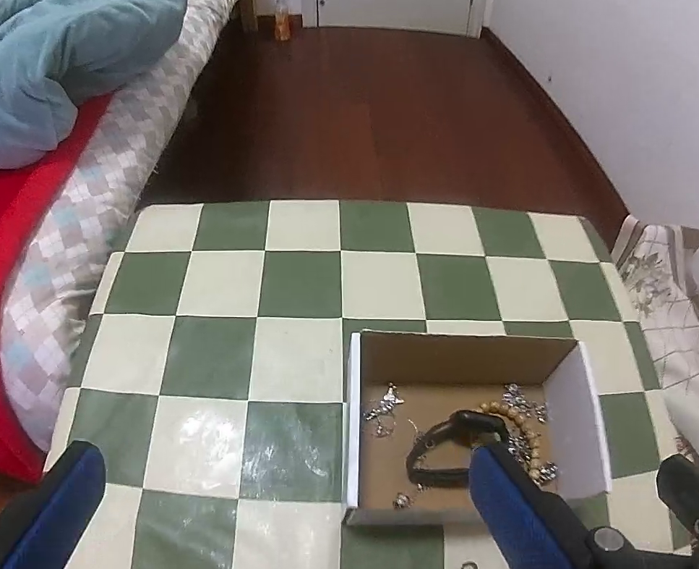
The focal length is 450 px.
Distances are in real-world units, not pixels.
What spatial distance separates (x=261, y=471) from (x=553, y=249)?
38.7cm

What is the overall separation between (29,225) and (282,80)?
1.427m

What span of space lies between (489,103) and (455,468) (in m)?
1.622

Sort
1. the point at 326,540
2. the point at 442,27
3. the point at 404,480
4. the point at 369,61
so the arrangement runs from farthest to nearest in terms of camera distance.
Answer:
the point at 442,27, the point at 369,61, the point at 404,480, the point at 326,540

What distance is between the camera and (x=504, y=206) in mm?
1214

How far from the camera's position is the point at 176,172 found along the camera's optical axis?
1225 mm

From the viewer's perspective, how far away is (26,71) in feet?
1.208

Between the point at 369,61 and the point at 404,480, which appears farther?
the point at 369,61

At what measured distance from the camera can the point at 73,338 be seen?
1.244 ft

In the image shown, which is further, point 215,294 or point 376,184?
point 376,184

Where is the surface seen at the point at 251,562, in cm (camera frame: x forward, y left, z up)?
(26.2, 6.3, -19.4)

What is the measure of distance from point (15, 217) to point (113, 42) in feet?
0.857

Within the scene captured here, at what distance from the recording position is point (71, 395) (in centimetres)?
32.4

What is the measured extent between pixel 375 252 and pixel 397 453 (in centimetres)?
20.5

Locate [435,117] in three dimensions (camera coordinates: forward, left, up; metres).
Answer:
(1.490, -0.319, 0.592)

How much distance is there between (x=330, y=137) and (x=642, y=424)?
1223mm

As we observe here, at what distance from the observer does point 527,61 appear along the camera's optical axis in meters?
1.689

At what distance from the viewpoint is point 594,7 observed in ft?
3.616

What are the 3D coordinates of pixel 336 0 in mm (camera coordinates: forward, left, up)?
(1929, 13, 1445)

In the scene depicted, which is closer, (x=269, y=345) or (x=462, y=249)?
(x=269, y=345)

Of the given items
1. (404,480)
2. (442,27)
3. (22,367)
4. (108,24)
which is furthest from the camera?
(442,27)

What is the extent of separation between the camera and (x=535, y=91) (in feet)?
5.404

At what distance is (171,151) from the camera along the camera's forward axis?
4.232 feet
